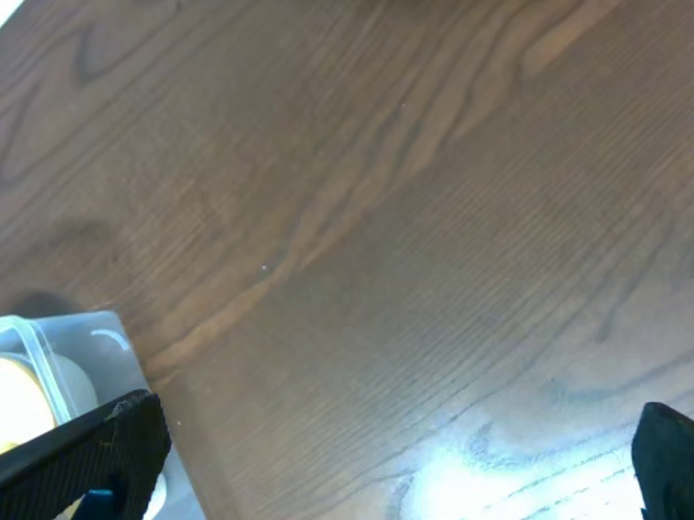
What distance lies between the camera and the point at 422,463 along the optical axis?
0.375 meters

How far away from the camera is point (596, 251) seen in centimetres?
32.9

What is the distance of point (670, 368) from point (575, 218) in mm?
123

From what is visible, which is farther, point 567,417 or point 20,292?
point 20,292

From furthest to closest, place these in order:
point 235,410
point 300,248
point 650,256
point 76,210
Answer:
point 76,210 > point 235,410 > point 300,248 > point 650,256

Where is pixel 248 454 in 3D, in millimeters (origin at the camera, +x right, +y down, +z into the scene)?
(-81, 162, 419)

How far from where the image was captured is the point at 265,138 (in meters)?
0.398

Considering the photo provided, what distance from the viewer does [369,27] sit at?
36.8 cm

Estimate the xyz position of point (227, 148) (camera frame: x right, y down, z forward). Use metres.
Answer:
(-0.095, -0.090, 0.408)

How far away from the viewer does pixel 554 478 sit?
346 mm

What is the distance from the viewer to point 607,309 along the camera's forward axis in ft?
1.080

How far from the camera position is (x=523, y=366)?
34.8cm

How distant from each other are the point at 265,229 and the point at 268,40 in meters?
0.149

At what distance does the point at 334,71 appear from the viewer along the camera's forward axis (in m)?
0.378

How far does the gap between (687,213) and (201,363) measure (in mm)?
389

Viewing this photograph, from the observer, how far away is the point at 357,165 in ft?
1.237

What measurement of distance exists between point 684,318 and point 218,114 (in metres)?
0.382

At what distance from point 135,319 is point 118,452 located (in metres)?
0.384

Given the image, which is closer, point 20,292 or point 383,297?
point 383,297

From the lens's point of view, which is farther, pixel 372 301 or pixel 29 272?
pixel 29 272

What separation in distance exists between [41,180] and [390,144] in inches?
12.60

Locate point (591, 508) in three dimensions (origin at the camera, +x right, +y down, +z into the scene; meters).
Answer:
(0.178, 0.181, 0.339)

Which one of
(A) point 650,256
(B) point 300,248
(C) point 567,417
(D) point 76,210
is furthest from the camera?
(D) point 76,210
